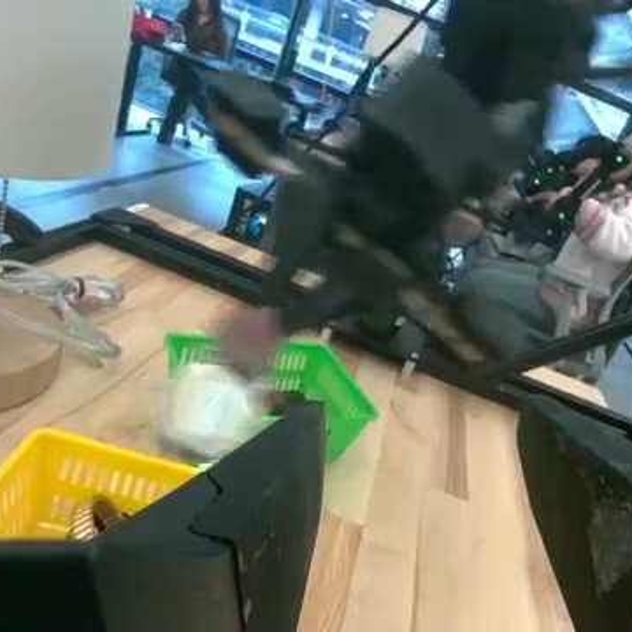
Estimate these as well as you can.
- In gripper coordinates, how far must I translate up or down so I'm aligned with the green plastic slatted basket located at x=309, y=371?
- 17.3 cm down
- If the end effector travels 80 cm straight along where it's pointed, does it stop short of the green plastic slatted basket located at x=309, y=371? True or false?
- False
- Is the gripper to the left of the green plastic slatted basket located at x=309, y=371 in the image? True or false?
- False
